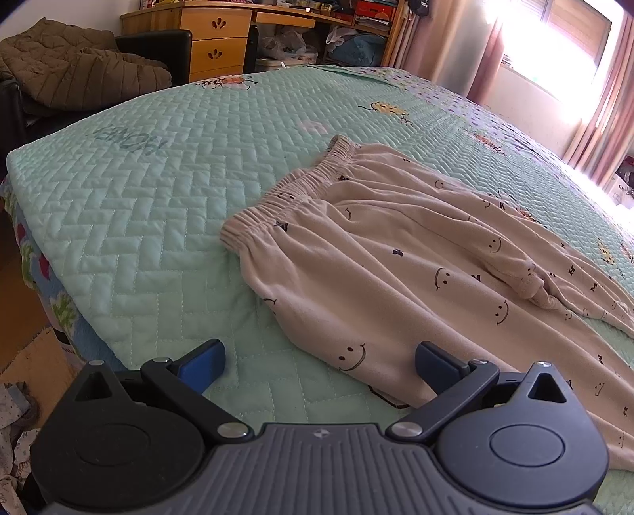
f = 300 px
Between the spot at pixel (338, 68) and the spot at pixel (129, 259), the object deeper in the scene is the spot at pixel (338, 68).
For the spot at pixel (441, 124) versus the spot at pixel (560, 398), closer to the camera is the spot at pixel (560, 398).
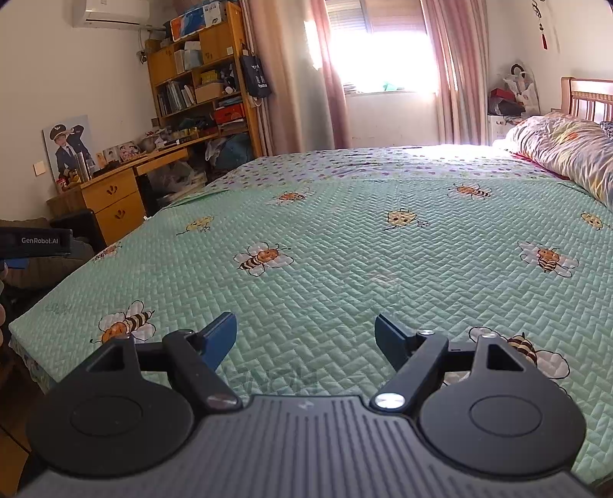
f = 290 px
Between the spot at pixel (240, 91) and the spot at pixel (126, 202), the object deeper in the scene is the spot at pixel (240, 91).
For the spot at pixel (467, 112) versus the spot at pixel (72, 208), closer to the camera is the spot at pixel (72, 208).
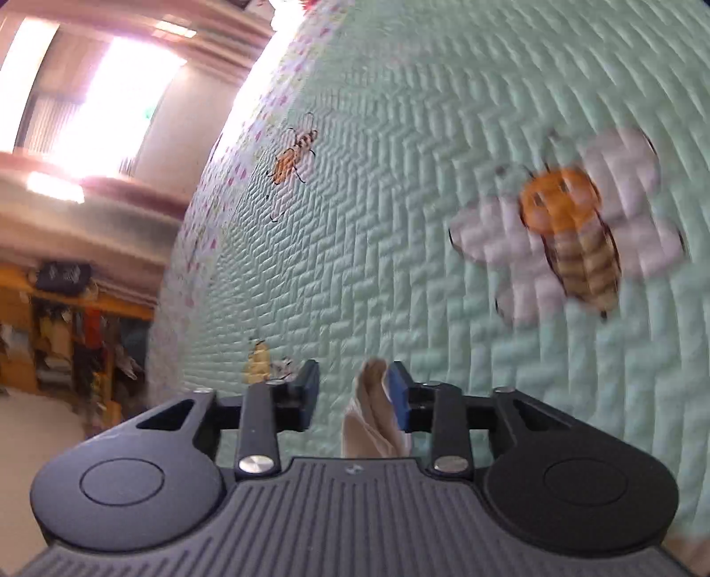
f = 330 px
Between the spot at pixel (306, 291) and the spot at pixel (506, 331), the object deeper in the scene is the spot at pixel (306, 291).
For the spot at pixel (193, 372) versus the spot at pixel (346, 107), closer to the camera is the spot at pixel (346, 107).
